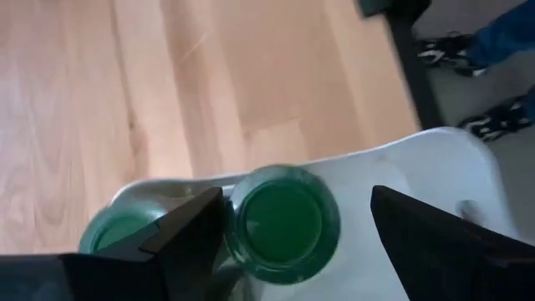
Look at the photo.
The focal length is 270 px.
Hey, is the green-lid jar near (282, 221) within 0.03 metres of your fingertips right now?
yes

